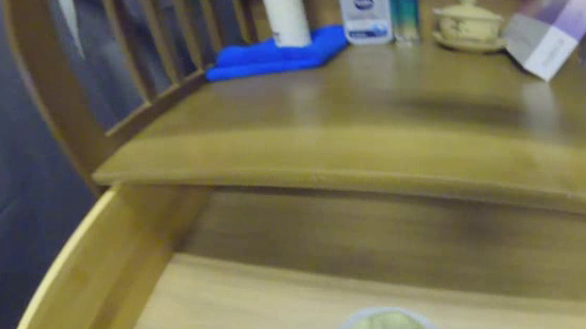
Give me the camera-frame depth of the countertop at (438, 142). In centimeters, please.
~17.6 centimeters.
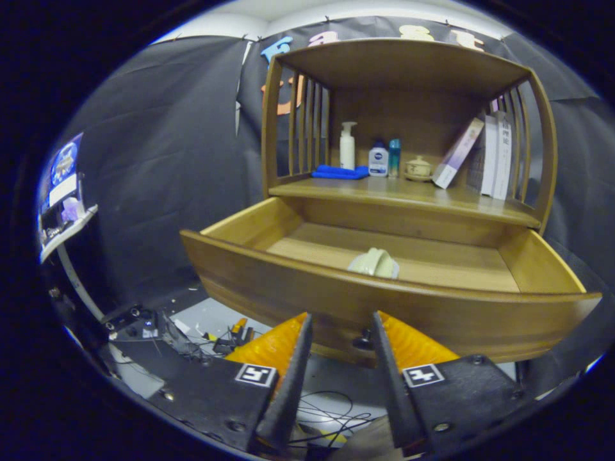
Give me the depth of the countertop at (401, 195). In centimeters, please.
~32.9 centimeters.
